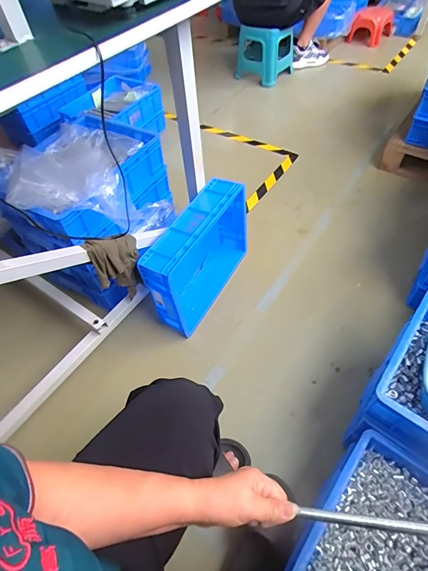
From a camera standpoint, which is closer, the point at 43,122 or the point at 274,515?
the point at 274,515

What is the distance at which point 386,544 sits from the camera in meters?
0.58

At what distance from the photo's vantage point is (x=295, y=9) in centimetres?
165.4

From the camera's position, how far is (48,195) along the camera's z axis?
819mm

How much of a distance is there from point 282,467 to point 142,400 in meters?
0.48

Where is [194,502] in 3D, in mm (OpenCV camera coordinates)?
(-22, 247, 383)

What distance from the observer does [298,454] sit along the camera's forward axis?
2.682 feet

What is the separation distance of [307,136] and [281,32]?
1.972ft

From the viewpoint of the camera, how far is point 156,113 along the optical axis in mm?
1588

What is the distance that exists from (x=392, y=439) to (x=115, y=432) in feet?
1.70

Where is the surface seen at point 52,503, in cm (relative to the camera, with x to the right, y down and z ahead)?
(-16.8, 22.7, 35.1)

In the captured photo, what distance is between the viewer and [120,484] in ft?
1.25

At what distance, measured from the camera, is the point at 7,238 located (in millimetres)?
1265

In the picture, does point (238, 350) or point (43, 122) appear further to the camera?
point (43, 122)

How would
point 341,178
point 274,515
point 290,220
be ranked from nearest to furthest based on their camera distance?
point 274,515 → point 290,220 → point 341,178

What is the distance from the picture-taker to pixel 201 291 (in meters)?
1.14

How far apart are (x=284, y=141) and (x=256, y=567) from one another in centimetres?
166.2

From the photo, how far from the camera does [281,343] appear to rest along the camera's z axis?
1006 mm

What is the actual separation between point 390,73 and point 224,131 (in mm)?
1134

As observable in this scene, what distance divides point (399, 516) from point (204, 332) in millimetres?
641

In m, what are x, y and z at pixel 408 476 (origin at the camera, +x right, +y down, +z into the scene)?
(0.368, 0.361, 0.636)

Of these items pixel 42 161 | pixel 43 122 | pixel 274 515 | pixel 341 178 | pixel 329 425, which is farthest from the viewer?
pixel 43 122
